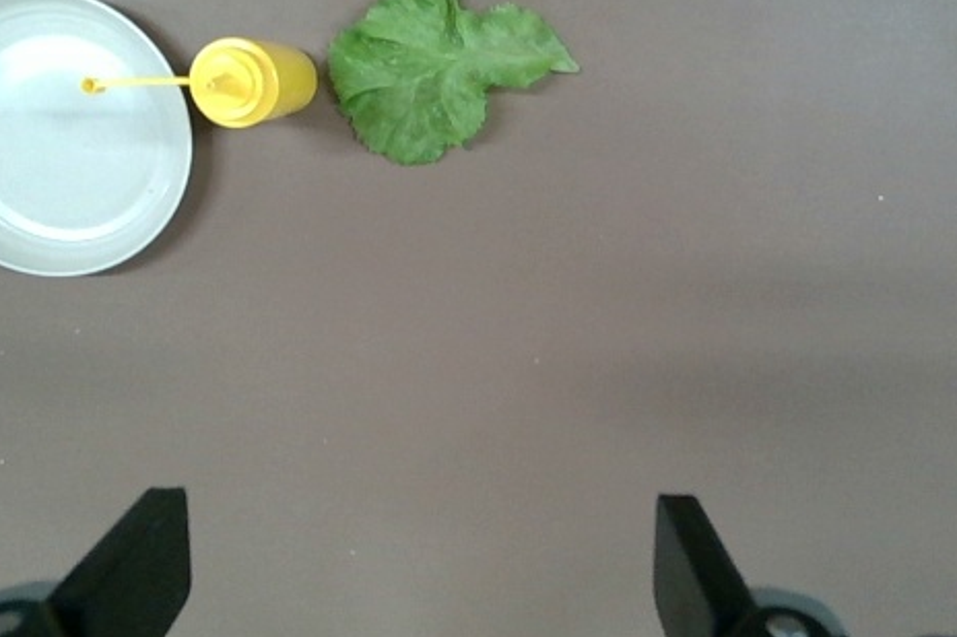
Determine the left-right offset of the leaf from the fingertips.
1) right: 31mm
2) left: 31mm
2
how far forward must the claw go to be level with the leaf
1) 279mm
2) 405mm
2
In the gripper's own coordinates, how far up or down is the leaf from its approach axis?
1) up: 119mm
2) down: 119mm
1
